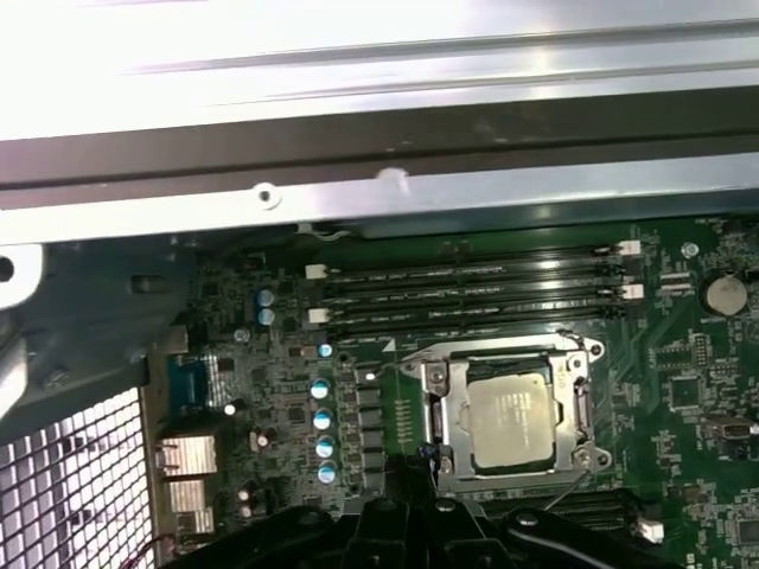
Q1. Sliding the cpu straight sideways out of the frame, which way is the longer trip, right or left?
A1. left

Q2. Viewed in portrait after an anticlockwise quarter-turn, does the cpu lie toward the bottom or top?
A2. top

